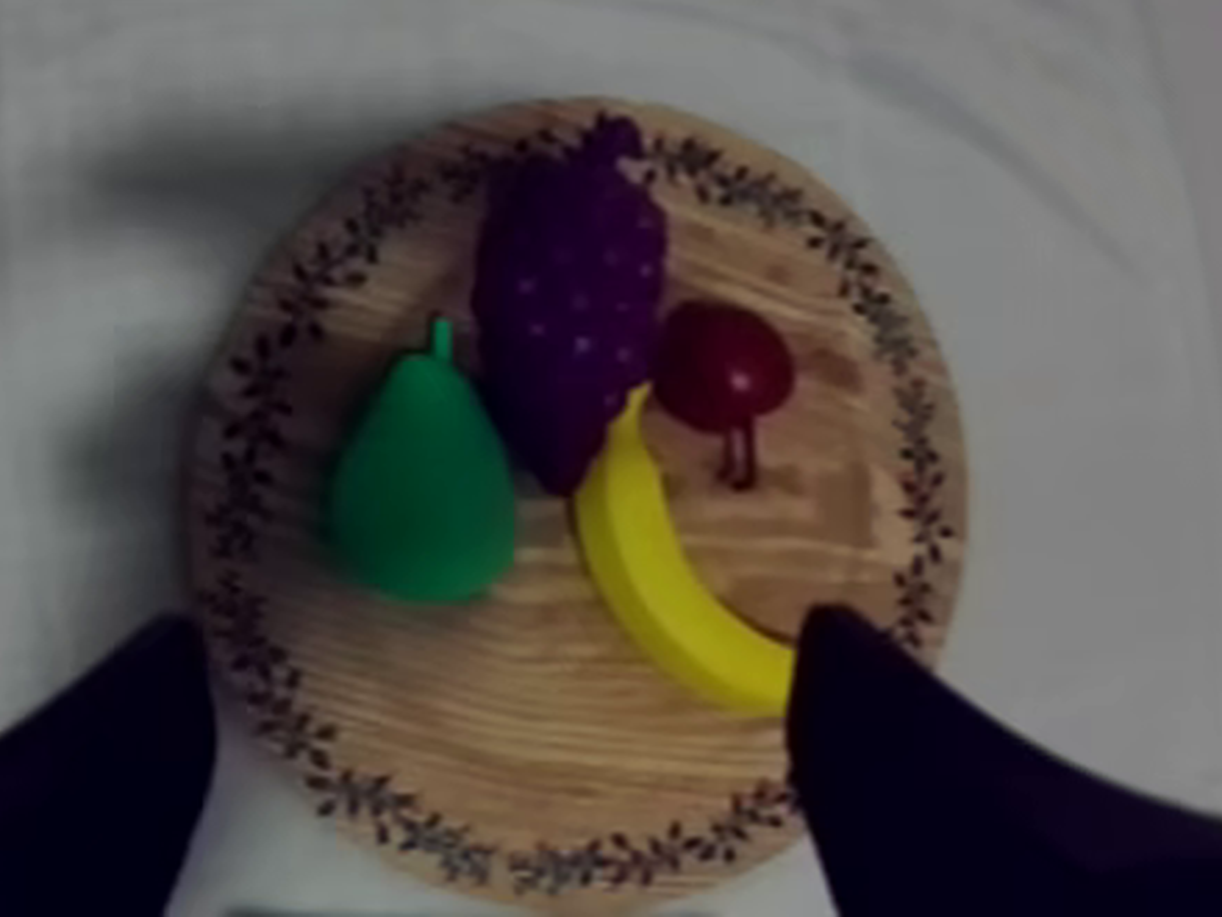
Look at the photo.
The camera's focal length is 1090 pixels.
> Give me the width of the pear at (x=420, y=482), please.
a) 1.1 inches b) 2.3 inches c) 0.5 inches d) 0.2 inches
b) 2.3 inches
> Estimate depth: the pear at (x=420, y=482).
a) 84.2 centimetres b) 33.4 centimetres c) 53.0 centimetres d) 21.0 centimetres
b) 33.4 centimetres
